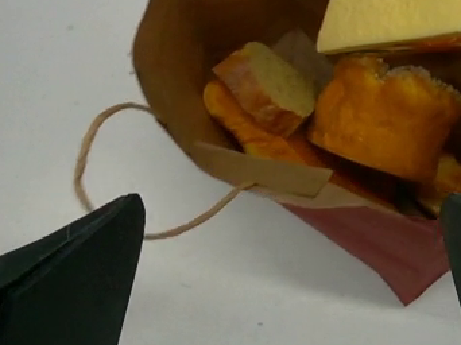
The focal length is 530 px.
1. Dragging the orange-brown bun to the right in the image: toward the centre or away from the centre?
away from the centre
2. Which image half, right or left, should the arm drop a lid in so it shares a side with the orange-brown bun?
right
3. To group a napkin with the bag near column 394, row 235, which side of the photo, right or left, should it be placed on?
right
